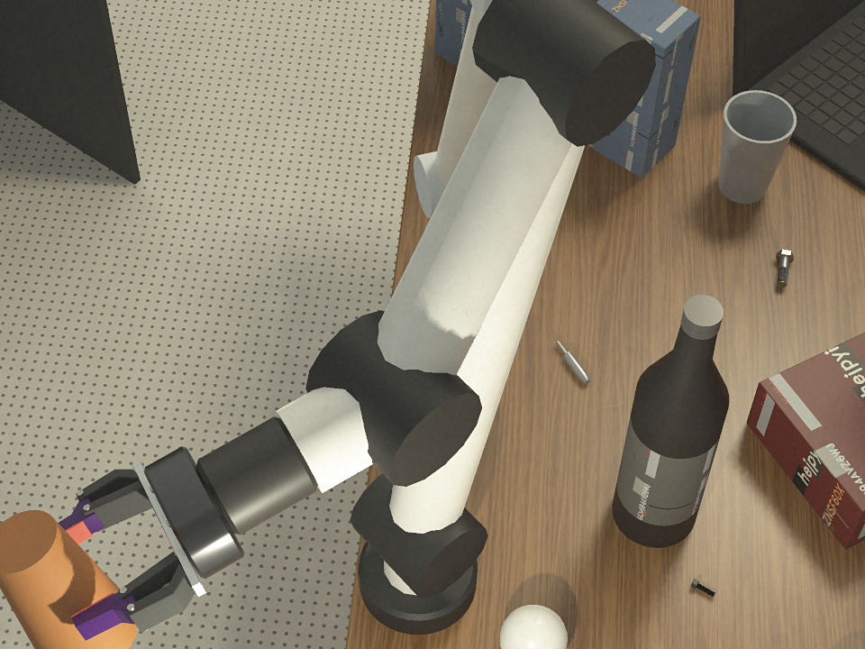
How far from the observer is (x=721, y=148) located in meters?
1.669

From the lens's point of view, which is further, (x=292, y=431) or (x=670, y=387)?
(x=670, y=387)

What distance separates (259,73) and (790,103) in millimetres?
1359

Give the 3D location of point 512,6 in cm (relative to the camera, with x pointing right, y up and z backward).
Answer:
(4.9, 19.4, -100.2)

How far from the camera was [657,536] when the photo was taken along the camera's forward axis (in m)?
1.441

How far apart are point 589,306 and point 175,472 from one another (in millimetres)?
676

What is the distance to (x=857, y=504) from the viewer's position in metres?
1.408

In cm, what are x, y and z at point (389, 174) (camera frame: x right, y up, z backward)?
(-7.3, 25.5, -278.0)

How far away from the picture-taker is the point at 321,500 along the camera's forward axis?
2.400 meters

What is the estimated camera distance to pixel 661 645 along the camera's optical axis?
140.1cm

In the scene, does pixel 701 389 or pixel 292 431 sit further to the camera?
pixel 701 389

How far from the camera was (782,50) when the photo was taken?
1790mm

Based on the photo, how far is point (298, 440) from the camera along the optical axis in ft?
3.344

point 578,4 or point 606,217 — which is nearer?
point 578,4

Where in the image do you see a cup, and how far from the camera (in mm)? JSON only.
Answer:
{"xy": [750, 157], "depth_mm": 1632}

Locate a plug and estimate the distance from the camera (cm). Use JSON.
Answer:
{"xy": [574, 364], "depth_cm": 156.2}

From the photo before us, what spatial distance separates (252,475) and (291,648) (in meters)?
1.296

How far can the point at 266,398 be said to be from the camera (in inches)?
98.60

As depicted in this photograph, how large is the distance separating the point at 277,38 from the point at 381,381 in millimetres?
2042
